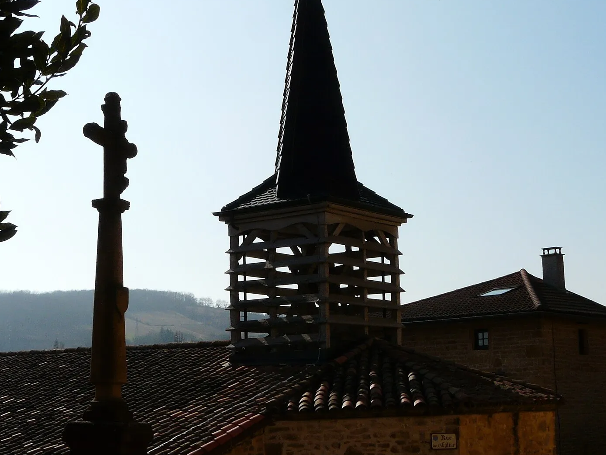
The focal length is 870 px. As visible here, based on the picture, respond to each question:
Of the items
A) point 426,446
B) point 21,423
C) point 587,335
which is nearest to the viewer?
point 426,446

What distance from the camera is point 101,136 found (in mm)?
5504

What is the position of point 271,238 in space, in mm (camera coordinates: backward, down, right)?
(-16519, 217, -597)

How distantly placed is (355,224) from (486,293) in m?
13.7

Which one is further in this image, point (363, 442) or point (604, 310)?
point (604, 310)

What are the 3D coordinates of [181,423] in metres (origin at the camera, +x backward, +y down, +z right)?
(-13.13, 2.99, -1.85)

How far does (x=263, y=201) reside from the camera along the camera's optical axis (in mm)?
16647

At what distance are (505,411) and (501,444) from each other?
50 centimetres

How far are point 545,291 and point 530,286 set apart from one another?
51 centimetres

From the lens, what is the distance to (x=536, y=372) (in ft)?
83.4

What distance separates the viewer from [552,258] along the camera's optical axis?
103ft

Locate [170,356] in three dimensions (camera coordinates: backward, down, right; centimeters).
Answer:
(-1769, 263, -271)

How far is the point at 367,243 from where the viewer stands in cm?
1675

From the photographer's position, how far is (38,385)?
17510 millimetres

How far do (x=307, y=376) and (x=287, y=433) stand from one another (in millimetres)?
1517

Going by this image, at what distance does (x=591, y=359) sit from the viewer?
2737 cm

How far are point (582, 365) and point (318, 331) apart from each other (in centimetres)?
1433

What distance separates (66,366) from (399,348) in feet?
23.9

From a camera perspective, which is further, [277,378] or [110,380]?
[277,378]

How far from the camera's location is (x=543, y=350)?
83.4 feet

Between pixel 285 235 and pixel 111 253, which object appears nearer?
pixel 111 253

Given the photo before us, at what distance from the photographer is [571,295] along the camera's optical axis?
29506mm

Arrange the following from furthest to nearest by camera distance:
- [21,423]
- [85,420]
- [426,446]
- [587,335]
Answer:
[587,335] → [21,423] → [426,446] → [85,420]
